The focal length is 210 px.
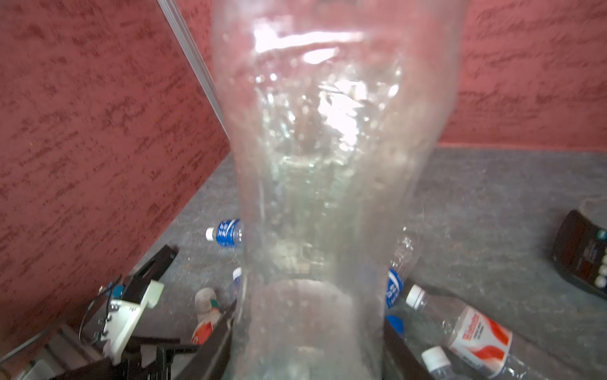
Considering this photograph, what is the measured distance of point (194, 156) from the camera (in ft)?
2.629

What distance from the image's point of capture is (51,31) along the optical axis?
45.6 centimetres

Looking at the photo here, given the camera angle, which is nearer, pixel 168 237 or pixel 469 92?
pixel 469 92

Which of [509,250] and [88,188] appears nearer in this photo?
[509,250]

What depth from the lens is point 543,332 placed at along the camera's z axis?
317 millimetres

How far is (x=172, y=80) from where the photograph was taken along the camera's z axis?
27.37 inches

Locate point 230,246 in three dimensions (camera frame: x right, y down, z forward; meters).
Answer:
(-0.170, 0.141, 0.524)

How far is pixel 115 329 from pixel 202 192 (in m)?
0.511

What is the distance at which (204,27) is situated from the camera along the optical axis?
66.7 centimetres

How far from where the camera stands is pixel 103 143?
555 millimetres

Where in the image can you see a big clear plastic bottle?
(328,148)

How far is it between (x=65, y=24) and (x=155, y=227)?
517mm

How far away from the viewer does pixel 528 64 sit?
44.5 centimetres

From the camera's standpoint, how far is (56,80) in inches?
18.51

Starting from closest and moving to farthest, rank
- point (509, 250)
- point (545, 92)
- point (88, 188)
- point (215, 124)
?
point (509, 250) < point (545, 92) < point (88, 188) < point (215, 124)

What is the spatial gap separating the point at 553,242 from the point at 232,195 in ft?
2.453

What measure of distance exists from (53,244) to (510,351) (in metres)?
0.869

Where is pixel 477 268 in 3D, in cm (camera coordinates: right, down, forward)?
(32.5, 14.4, 39.1)
